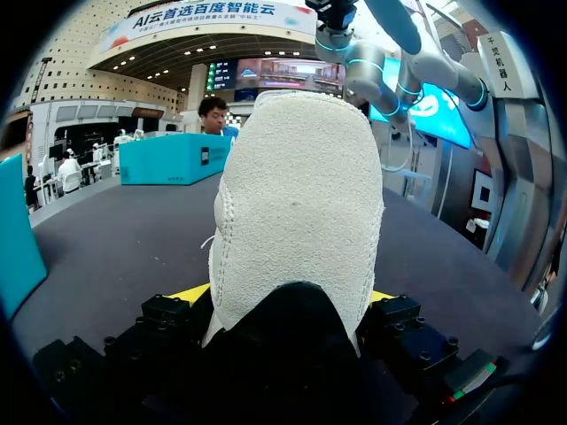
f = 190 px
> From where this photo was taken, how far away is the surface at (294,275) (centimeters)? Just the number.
6.0
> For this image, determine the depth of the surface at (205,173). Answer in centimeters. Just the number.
53.4
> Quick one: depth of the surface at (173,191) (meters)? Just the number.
0.390
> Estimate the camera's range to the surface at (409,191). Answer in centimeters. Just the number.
266.4
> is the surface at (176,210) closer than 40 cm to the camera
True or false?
True.
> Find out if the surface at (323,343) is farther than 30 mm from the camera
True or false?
True.
